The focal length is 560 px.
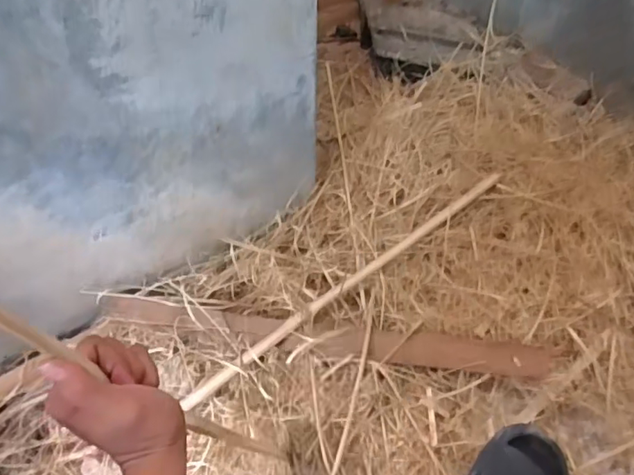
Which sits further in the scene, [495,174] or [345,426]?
[495,174]

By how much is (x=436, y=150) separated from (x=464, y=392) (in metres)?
0.435

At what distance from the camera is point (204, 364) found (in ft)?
2.683

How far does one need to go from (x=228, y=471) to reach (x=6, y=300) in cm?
37.3

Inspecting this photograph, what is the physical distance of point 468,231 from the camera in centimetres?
94.5

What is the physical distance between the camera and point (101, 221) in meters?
0.748

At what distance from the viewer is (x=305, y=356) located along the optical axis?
0.813 metres

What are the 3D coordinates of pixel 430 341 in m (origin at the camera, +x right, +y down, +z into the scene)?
(0.173, 0.159, 0.842)

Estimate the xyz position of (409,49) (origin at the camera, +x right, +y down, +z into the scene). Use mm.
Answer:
(204, -417, 1226)

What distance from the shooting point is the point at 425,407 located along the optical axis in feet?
2.547

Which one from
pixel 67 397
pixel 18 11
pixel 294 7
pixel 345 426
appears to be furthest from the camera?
pixel 345 426

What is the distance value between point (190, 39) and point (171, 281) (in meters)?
0.376

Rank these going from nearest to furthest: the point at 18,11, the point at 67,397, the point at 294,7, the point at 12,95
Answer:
the point at 67,397 → the point at 18,11 → the point at 12,95 → the point at 294,7

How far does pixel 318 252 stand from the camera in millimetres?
914

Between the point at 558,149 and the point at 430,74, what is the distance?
28.1cm

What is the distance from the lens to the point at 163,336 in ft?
2.722

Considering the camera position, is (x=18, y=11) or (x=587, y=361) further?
(x=587, y=361)

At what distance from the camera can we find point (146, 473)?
381mm

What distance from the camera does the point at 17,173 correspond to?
2.057 feet

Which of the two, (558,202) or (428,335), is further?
(558,202)

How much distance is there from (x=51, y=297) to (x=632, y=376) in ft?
2.745

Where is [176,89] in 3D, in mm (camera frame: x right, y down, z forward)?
(-165, -174, 662)

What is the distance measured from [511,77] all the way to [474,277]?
0.451 meters
